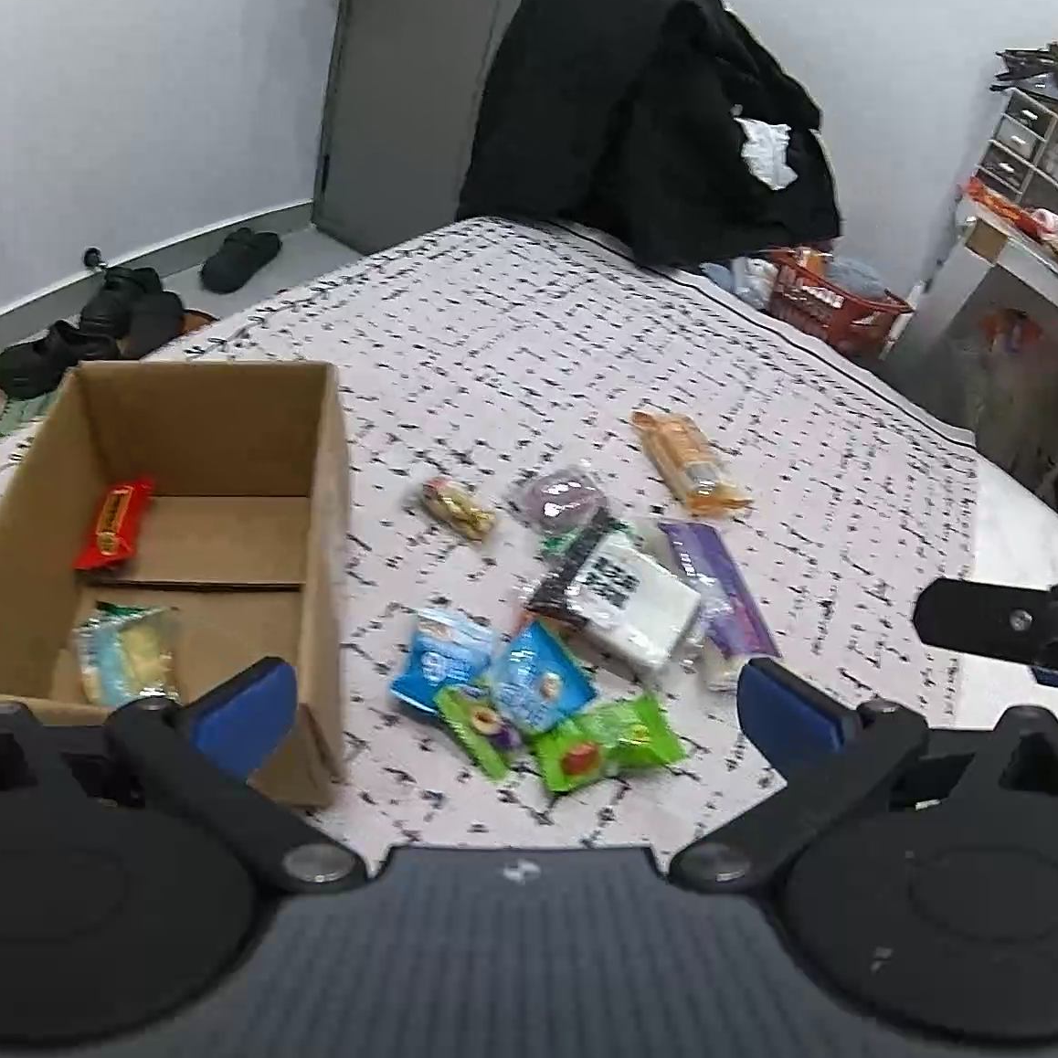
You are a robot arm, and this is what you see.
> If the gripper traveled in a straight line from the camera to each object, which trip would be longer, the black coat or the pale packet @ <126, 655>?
the black coat
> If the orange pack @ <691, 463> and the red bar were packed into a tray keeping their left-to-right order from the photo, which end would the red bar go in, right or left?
left
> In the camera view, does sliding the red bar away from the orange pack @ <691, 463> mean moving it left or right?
left
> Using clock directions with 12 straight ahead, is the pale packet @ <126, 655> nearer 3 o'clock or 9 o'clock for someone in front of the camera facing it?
3 o'clock
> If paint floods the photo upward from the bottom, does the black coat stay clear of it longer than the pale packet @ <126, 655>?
yes
